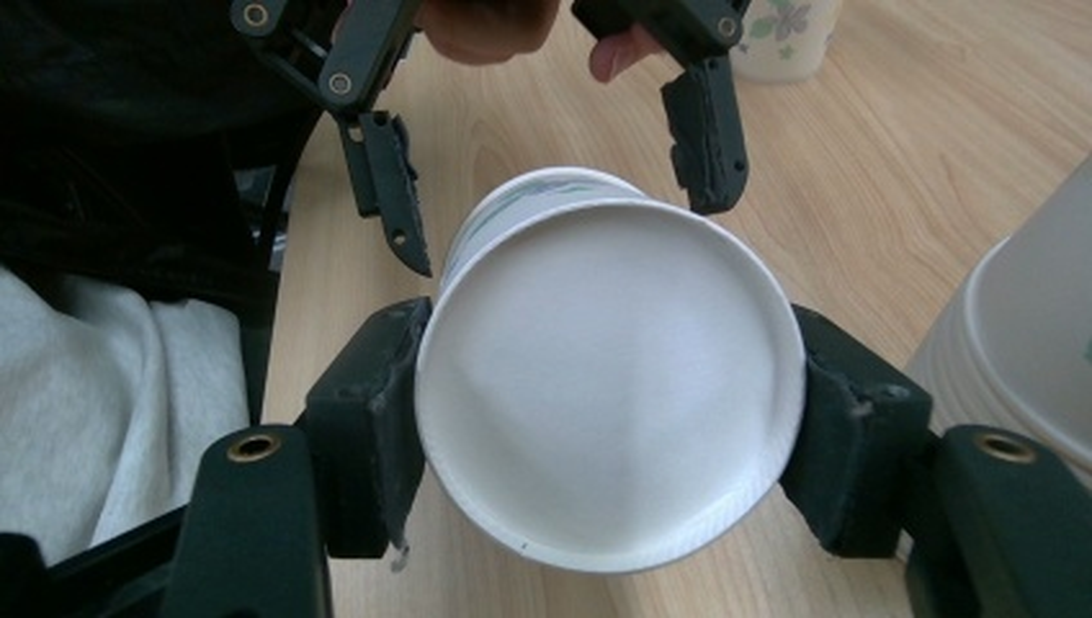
the cup at <598, 397> - width = 2 inches
